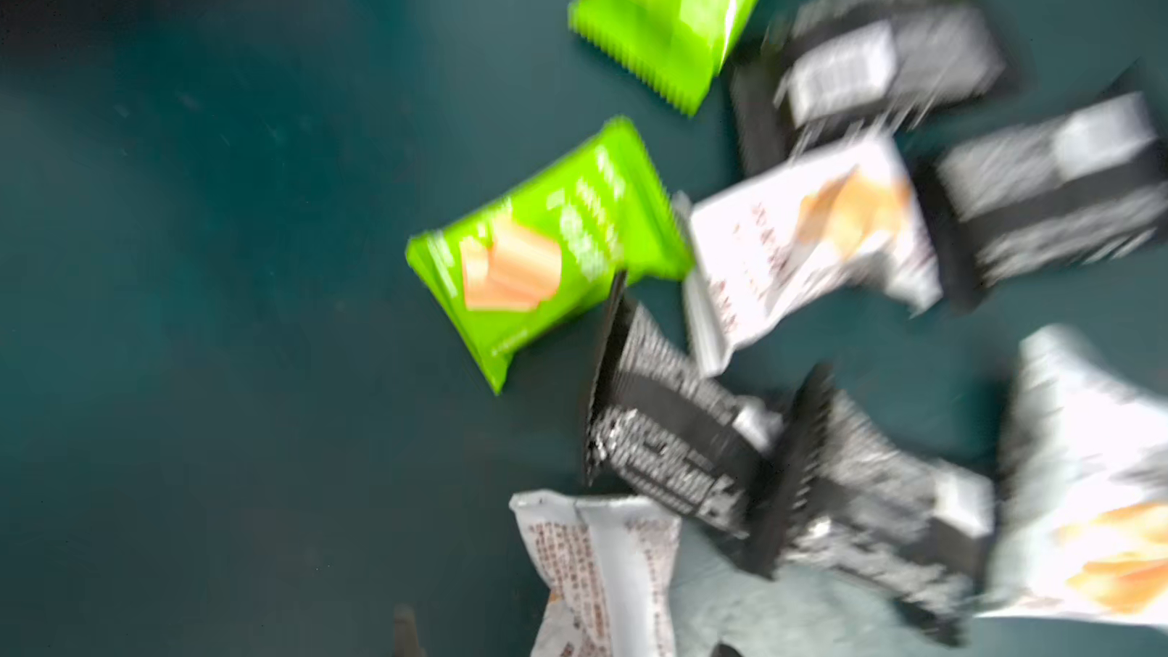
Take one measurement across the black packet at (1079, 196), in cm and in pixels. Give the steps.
Actual span ≈ 4.4 cm
Endpoints: (1047, 119), (1105, 259)
Apparent span = √((1105 − 1047)² + (259 − 119)²) = 152 px
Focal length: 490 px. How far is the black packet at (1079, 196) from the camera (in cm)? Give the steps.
Depth = focal length × actual span / apparent span = 490 × 4.4 / 152 = 14.2 cm
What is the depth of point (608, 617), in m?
0.13
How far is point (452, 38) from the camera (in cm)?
17.9
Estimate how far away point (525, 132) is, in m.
0.17
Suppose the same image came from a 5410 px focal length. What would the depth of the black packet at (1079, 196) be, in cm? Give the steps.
Depth = focal length × actual span / apparent span = 5410 × 4.4 / 152 = 156.6 cm
